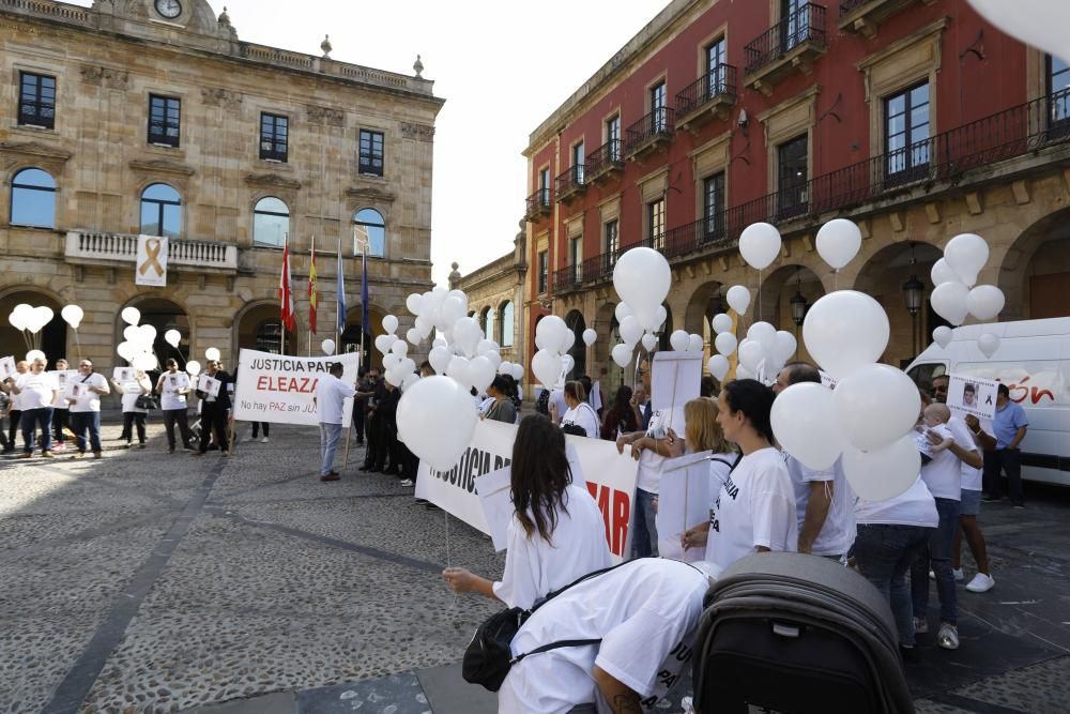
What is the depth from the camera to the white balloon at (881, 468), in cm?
289.8
